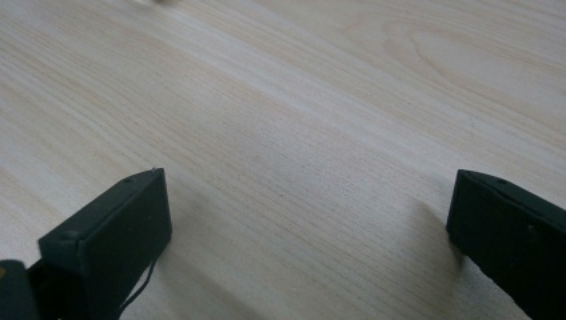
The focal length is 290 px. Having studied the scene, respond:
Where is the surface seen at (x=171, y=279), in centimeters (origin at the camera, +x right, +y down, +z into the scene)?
(-3.5, 3.8, 9.0)

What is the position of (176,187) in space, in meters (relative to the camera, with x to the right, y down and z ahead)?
(-0.038, 0.010, 0.104)

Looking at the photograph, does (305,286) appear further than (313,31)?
No

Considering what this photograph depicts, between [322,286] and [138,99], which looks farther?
[138,99]

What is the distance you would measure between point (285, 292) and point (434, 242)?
52 mm

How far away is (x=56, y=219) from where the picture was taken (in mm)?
99

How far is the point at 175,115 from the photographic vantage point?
0.388ft

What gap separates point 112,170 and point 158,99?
35 mm

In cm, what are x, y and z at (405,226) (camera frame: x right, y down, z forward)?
(4.2, 2.3, 9.8)

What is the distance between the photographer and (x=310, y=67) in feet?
0.429

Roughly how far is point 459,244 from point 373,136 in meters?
0.047

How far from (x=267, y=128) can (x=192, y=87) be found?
0.128 feet

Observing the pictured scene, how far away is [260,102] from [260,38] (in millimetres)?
39

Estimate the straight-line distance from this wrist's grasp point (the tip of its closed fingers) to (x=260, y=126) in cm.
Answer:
2.7

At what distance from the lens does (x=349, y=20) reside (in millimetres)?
145

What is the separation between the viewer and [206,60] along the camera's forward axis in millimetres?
132

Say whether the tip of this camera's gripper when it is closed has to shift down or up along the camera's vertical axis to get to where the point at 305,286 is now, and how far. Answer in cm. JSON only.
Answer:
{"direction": "down", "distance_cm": 3.3}

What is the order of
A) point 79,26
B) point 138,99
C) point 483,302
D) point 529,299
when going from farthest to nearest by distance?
point 79,26, point 138,99, point 483,302, point 529,299

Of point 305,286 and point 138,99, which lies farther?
point 138,99

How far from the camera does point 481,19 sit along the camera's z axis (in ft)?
0.478

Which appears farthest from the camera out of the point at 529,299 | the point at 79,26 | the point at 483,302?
the point at 79,26

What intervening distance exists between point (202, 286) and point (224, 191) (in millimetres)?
32

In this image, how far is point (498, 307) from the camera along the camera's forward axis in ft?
0.286

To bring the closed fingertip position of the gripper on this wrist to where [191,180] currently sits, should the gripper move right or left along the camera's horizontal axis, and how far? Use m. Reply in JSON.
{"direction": "left", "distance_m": 0.042}

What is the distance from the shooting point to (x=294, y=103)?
12.1 cm

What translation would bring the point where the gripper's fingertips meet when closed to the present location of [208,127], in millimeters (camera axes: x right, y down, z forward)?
(-38, -19, 3)

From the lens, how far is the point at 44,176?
106mm
